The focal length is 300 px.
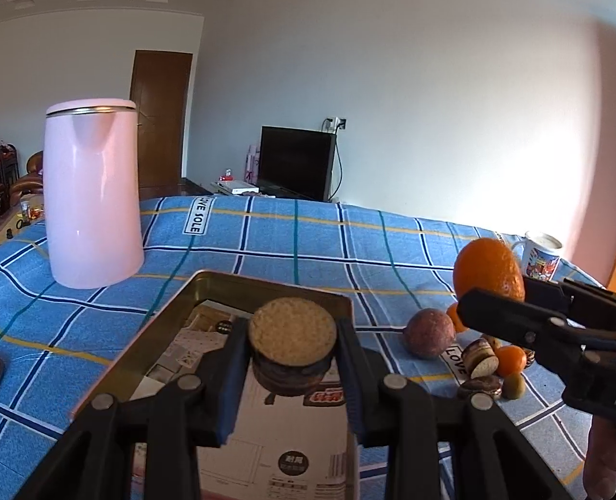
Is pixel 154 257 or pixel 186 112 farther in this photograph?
pixel 186 112

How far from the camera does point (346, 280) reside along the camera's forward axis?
39.6 centimetres

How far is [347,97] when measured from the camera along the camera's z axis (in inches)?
66.38

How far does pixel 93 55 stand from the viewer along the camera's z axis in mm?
2447

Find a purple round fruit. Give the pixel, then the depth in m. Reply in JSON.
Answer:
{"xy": [429, 332], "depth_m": 0.247}

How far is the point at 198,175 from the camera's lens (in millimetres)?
3807

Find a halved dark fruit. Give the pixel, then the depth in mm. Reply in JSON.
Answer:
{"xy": [291, 345], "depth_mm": 103}

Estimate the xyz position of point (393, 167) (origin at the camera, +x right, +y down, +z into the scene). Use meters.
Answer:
(0.479, -0.456, 1.540)

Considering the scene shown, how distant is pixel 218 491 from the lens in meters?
0.120

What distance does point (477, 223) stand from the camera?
1227 millimetres

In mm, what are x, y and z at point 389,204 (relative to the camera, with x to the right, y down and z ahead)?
(459, -259, 1606)

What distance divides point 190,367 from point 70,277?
20.1cm

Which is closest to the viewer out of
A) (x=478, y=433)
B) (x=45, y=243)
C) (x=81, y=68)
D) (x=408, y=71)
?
(x=478, y=433)

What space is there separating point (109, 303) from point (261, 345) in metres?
0.250

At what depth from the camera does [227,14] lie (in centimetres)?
269.6

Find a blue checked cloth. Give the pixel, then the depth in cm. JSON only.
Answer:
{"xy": [290, 235], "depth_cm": 45.5}

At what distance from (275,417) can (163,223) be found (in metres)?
0.356

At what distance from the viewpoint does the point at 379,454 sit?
0.160 m

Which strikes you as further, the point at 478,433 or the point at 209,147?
the point at 209,147

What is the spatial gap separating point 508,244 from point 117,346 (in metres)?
0.708

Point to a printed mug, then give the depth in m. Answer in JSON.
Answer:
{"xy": [541, 254], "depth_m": 0.437}

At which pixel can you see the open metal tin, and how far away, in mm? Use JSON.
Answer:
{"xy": [146, 345], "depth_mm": 182}

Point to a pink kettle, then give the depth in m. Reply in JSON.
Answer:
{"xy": [92, 197], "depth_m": 0.251}
